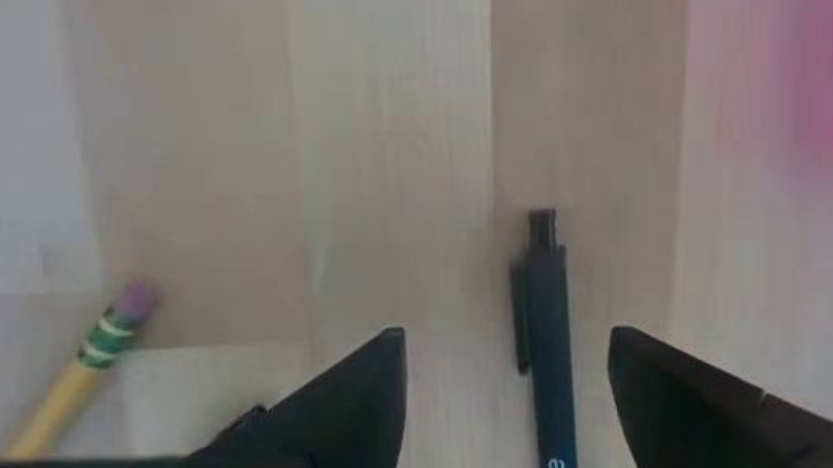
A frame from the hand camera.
If the dark pen at pixel (549, 388) is to end up where the pencil at pixel (82, 371) is now, must it go left or right in the camera view?
left
If this photo were rotated 90 degrees clockwise, would the pencil at pixel (82, 371) end up nearer the top or bottom?
top
With the camera turning rightward, would whatever is at the centre of the current view leave the shot later or earlier than the dark pen at pixel (549, 388)?
earlier
